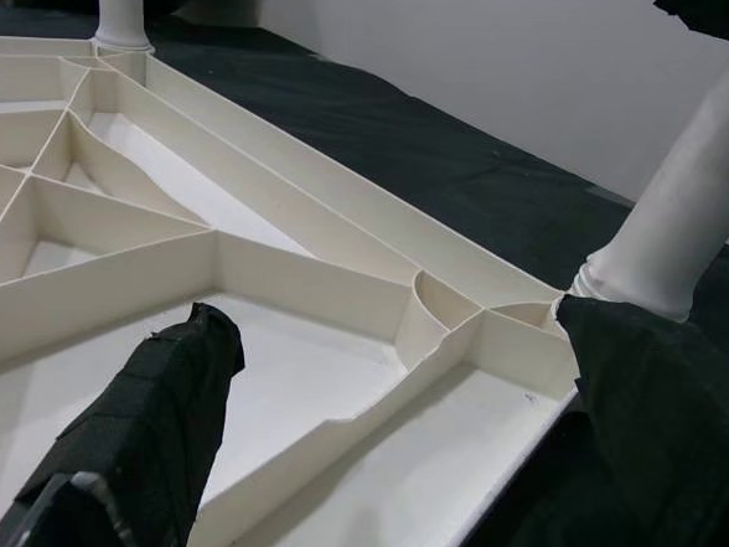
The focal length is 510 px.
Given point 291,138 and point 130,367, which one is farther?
point 291,138

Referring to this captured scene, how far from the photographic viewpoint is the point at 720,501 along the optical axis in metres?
0.061

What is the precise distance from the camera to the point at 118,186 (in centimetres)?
29.9

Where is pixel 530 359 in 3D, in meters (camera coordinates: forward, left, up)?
(0.233, -0.077, -0.040)

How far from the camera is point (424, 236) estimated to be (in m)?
0.294

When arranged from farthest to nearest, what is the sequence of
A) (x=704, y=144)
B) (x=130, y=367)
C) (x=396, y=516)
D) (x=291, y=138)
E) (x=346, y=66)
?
(x=346, y=66) > (x=291, y=138) > (x=704, y=144) > (x=396, y=516) > (x=130, y=367)

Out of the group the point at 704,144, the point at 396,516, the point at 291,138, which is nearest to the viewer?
the point at 396,516

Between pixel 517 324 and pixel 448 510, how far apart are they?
0.094 metres

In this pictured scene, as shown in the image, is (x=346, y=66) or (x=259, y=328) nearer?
(x=259, y=328)

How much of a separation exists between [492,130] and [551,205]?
213mm

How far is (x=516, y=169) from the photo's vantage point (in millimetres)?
538

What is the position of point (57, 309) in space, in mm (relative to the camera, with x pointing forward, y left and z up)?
(195, 119, -14)

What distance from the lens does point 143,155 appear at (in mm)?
355

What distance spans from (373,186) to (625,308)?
0.234m

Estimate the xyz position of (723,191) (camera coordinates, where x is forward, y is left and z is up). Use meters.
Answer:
(0.222, -0.160, 0.036)

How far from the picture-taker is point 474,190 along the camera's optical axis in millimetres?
444

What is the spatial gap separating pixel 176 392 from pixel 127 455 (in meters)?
0.013

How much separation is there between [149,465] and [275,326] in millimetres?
175

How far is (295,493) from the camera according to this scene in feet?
0.539

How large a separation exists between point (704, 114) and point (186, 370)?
248mm

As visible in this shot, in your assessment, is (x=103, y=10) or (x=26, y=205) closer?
(x=26, y=205)

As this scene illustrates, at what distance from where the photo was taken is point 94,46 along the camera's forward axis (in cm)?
42.6

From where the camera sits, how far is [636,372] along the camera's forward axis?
7.8 centimetres
